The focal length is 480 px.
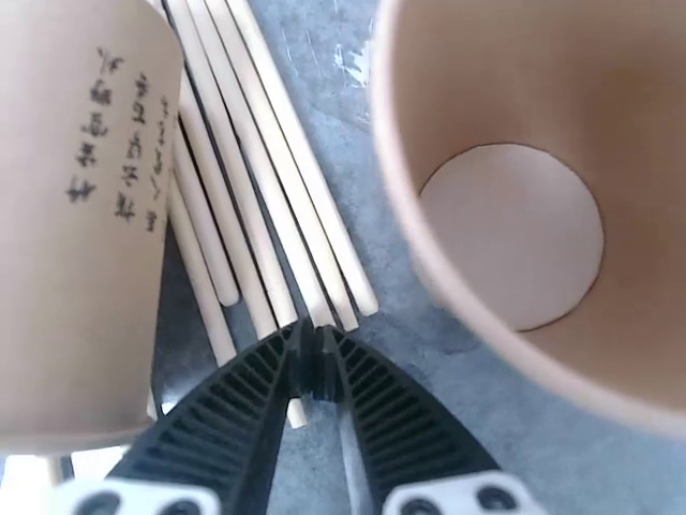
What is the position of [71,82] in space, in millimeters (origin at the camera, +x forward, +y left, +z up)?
(87, 51, 32)

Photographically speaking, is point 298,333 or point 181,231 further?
point 181,231

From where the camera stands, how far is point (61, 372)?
0.082 m

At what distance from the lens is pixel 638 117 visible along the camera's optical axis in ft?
0.341

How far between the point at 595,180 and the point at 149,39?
0.115 meters

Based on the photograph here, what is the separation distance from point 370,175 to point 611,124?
62 mm

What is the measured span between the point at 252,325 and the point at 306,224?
0.106 ft

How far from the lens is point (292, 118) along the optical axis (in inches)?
5.50

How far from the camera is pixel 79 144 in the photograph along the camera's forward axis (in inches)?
3.45

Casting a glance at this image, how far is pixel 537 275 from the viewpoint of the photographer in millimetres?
139

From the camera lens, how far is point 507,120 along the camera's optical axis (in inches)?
4.99

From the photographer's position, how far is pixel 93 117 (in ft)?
0.295

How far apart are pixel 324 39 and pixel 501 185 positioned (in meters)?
0.068

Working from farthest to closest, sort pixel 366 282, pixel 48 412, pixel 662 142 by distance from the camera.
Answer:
pixel 366 282 > pixel 662 142 > pixel 48 412

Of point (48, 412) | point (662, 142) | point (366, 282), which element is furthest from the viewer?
point (366, 282)

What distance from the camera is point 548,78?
0.352 ft

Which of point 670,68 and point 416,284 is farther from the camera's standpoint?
point 416,284

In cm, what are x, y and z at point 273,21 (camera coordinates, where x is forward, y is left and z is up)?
(14.6, 2.4, 7.1)

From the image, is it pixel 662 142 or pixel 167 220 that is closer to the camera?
pixel 662 142

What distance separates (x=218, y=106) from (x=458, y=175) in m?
0.073

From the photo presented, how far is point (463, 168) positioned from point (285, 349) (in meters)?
0.074

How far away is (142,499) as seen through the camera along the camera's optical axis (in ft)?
0.232

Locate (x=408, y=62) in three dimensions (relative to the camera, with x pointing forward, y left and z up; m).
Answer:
(0.066, -0.008, 0.027)
